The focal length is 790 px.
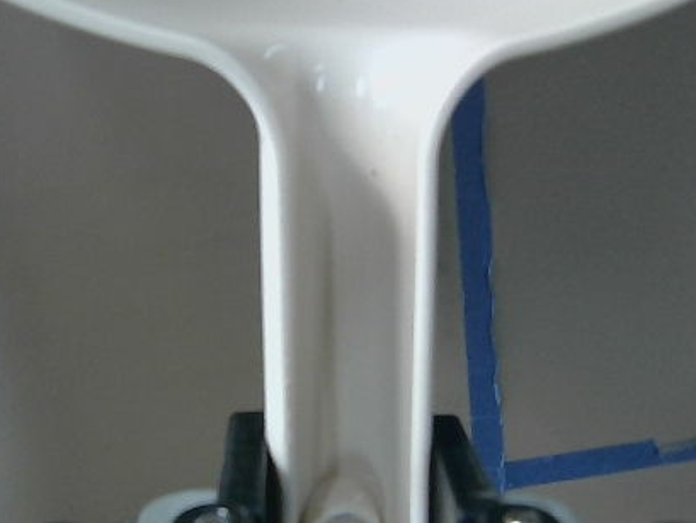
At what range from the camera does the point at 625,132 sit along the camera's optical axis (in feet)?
0.75

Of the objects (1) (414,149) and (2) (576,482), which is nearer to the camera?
(1) (414,149)

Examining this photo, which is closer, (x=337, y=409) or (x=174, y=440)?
(x=337, y=409)

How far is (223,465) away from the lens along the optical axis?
0.420ft

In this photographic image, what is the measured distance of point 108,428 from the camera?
0.726ft

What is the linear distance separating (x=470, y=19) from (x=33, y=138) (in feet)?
0.39

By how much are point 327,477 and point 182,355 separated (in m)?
0.09

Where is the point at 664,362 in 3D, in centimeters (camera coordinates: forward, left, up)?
(24.2, -9.4, -3.0)

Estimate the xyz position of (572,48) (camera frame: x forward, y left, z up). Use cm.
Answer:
(22.2, -6.1, 5.8)

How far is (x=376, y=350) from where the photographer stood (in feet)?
0.47

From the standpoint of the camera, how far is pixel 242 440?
13.5 cm

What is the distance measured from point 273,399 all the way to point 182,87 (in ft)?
0.33

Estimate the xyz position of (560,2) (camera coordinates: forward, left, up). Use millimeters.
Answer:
(156, -41, 50)

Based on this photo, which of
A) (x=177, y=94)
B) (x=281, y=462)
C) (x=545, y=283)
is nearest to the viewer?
(x=281, y=462)

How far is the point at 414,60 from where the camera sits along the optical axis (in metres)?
0.14

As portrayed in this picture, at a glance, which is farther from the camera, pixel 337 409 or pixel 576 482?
pixel 576 482

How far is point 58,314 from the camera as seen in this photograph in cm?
21.4

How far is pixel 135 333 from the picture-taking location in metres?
0.22

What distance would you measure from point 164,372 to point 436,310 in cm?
8.0

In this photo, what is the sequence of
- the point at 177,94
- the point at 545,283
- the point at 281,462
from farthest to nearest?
the point at 545,283 → the point at 177,94 → the point at 281,462

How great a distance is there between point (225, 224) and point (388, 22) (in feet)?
0.28

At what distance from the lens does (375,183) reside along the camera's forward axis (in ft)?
0.47
